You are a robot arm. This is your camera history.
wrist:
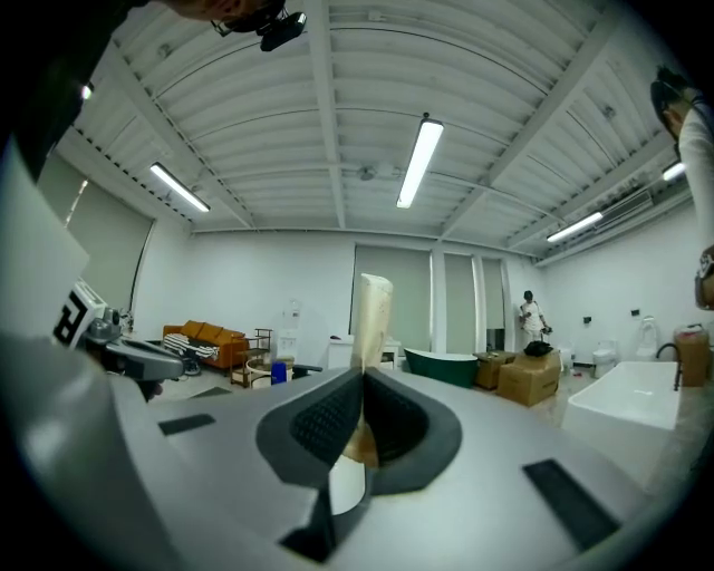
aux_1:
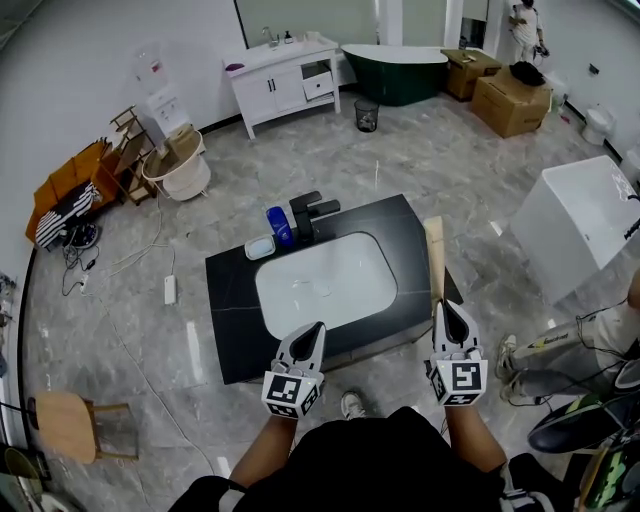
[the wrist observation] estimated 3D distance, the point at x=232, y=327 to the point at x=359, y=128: 12.6 ft
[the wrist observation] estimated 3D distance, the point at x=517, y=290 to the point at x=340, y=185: 14.4 ft
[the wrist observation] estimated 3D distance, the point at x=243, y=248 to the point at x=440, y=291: 13.7 ft
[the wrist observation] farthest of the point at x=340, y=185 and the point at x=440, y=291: The point at x=440, y=291
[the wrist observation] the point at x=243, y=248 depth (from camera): 10.4 ft
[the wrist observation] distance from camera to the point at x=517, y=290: 10.4 ft
